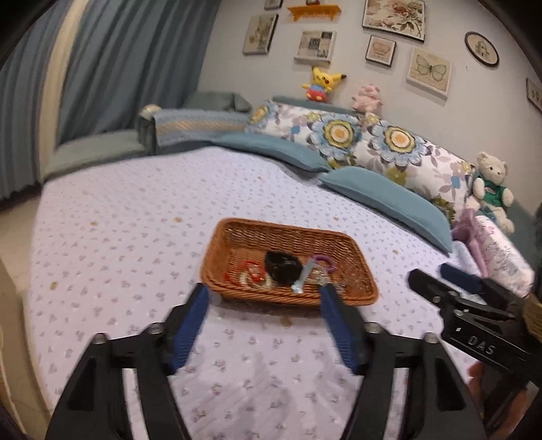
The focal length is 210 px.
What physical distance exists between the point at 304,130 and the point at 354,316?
1.124 meters

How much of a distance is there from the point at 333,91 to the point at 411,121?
0.556 meters

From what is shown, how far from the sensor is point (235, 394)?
7.52 inches

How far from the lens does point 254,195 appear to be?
700mm

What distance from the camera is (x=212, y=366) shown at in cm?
21.8

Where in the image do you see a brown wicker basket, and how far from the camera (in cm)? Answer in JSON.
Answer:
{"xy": [352, 257], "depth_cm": 40.1}

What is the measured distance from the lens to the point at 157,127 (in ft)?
2.872

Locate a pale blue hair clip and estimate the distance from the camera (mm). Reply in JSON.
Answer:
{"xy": [302, 279], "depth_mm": 359}

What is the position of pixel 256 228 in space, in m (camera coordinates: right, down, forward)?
(-0.020, -0.008, 0.425)

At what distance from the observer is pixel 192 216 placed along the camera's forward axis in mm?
505

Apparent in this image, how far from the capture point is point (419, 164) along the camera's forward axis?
2.419 feet

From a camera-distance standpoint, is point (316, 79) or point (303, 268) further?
point (316, 79)

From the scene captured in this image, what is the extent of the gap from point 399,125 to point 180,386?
143.7 cm

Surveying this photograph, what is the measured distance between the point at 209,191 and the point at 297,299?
1.584 feet

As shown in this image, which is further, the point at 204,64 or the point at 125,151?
the point at 204,64

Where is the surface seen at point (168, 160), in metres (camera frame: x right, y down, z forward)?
(-0.455, -0.331, 0.853)

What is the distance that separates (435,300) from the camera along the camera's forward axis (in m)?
0.107

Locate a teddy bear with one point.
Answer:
(491, 190)

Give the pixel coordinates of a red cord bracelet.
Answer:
(251, 269)

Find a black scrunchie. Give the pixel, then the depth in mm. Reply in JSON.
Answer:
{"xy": [284, 267], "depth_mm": 340}

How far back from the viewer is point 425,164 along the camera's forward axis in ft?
2.369

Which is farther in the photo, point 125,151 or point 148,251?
point 125,151
